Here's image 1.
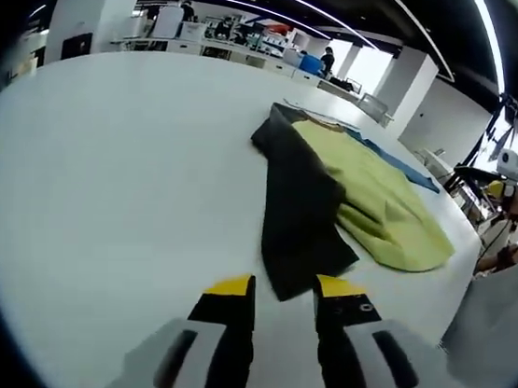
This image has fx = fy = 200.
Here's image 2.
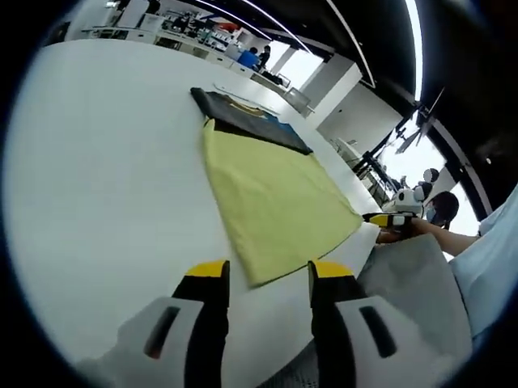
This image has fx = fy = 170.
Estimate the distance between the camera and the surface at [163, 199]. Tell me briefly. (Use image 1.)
The surface at [163, 199] is at a depth of 15.1 centimetres.

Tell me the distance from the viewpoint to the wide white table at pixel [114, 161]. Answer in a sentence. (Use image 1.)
The wide white table at pixel [114, 161] appears at a camera distance of 15.9 centimetres.

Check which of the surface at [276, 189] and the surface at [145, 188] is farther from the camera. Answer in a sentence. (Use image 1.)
Looking at the surface at [276, 189] and the surface at [145, 188], the one further back is the surface at [276, 189].

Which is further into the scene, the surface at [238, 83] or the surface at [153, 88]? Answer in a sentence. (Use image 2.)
Between the surface at [238, 83] and the surface at [153, 88], the object deeper in the scene is the surface at [238, 83].

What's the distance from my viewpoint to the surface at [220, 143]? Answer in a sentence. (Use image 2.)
Relative to the camera, the surface at [220, 143] sits at a depth of 24.1 centimetres.

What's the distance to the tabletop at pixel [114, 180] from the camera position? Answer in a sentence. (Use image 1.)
From the lens, the tabletop at pixel [114, 180] is about 14.4 centimetres away.

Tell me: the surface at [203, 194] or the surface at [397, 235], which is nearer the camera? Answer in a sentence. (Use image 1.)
Of the surface at [397, 235] and the surface at [203, 194], the one nearer the lens is the surface at [203, 194].

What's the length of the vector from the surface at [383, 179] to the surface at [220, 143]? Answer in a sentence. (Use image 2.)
The surface at [383, 179] and the surface at [220, 143] are 104.3 centimetres apart.

